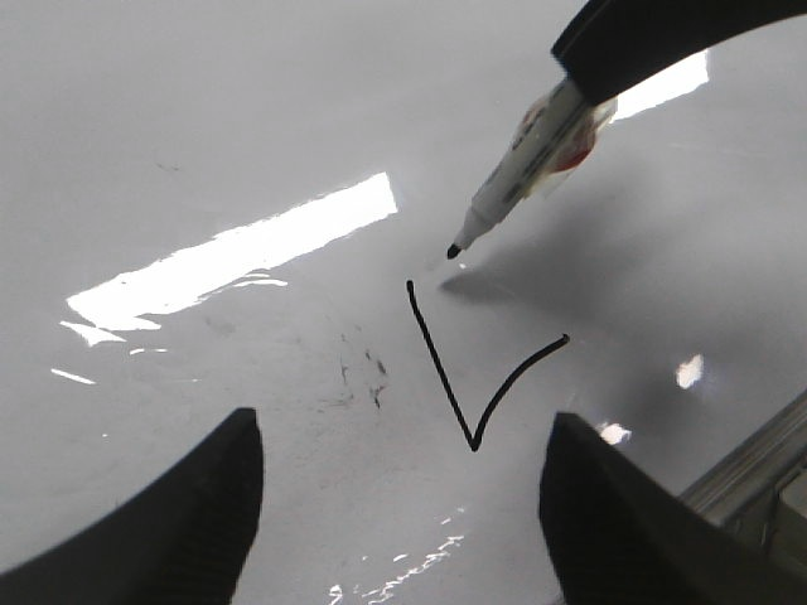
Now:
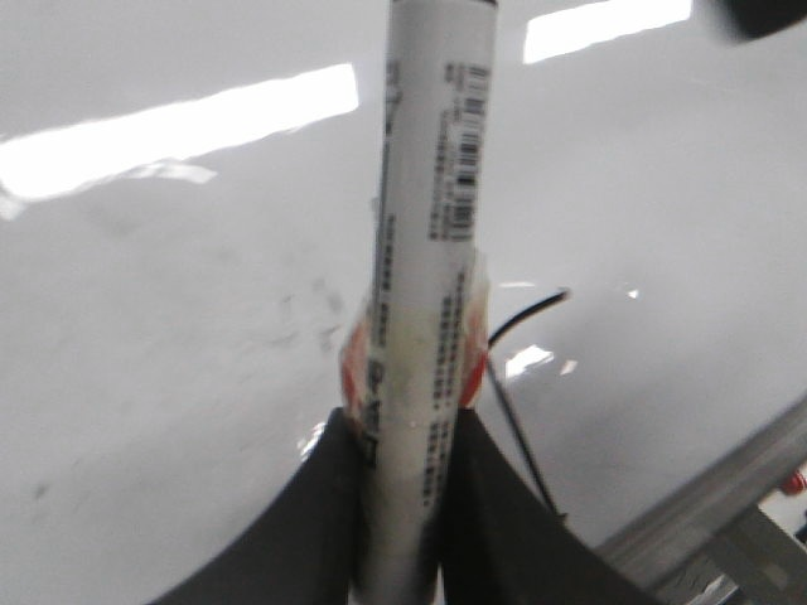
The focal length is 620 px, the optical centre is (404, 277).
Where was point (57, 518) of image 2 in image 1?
hidden
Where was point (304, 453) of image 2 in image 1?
[369, 486]
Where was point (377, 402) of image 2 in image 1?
moved
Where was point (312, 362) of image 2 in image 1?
[370, 416]
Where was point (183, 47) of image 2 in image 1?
[262, 192]
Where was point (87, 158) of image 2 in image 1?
[201, 278]
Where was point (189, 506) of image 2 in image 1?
[286, 531]
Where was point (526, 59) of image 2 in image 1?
hidden
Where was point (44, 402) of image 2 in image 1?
hidden
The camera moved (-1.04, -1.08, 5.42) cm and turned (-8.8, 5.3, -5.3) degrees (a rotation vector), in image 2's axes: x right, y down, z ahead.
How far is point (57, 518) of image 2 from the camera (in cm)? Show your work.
Match in image 1: hidden, so can't triangulate
Depth by eye ~ 14.6 cm
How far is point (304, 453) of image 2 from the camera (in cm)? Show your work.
Match in image 1: (369, 486)
Lens distortion: small
Corrected for the turn = (369, 486) rotated by (8.8, -5.3, 5.3) degrees = (299, 380)
Disparity in y = 380 - 453 = -73 px
Pixels from centre = 380 - 277 = 103 px
Depth = (focal length * move down - pixels from centre * move ahead) / disparity = (620 * (-1.08) - 103 * 5.42) / (-73) = (-669.6 - 558.26) / (-73) = -1227.86 / (-73) = 16.8 cm
